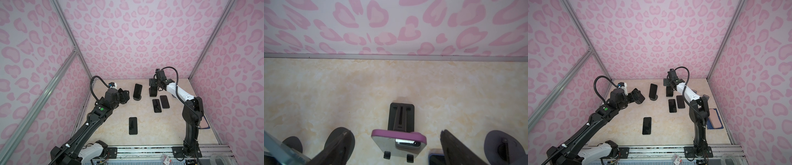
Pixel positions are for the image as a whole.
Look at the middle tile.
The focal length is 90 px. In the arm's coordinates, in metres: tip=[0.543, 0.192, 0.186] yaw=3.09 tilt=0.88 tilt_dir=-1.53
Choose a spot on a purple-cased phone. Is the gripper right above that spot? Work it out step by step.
Purple-cased phone: pixel (386, 141)
Going straight down, the gripper lands at: (395, 134)
Gap right in the picture ~ -0.014 m
Gap up in the picture ~ -0.010 m
Picture right, in the arm's axes = (cos(yaw), sin(yaw)) = (cos(3.09), sin(3.09)) = (-0.999, 0.052)
Picture up, in the arm's axes = (-sin(yaw), cos(yaw)) = (-0.052, -0.999)
Move = gap right * picture right + gap up * picture up = -0.014 * (-0.999, 0.052) + (-0.010) * (-0.052, -0.999) = (0.015, 0.009) m
New position = tip + move = (0.543, 0.192) + (0.015, 0.009) = (0.558, 0.201) m
Length of the move = sqrt(0.015**2 + 0.009**2) = 0.017 m
Lined up (within 0.02 m)? 0.017 < 0.02, so yes
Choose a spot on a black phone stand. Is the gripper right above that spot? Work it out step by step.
Black phone stand: pixel (401, 114)
Going straight down, the gripper lands at: (395, 134)
Gap right in the picture ~ 0.003 m
Gap up in the picture ~ 0.031 m
Picture right, in the arm's axes = (cos(yaw), sin(yaw)) = (cos(3.09), sin(3.09)) = (-0.999, 0.052)
Picture up, in the arm's axes = (-sin(yaw), cos(yaw)) = (-0.052, -0.999)
Move = gap right * picture right + gap up * picture up = 0.003 * (-0.999, 0.052) + 0.031 * (-0.052, -0.999) = (-0.005, -0.031) m
New position = tip + move = (0.543, 0.192) + (-0.005, -0.031) = (0.538, 0.161) m
Length of the move = sqrt((-0.005)**2 + (-0.031)**2) = 0.031 m
Lined up (within 0.02 m)? 0.031 >= 0.02, so no
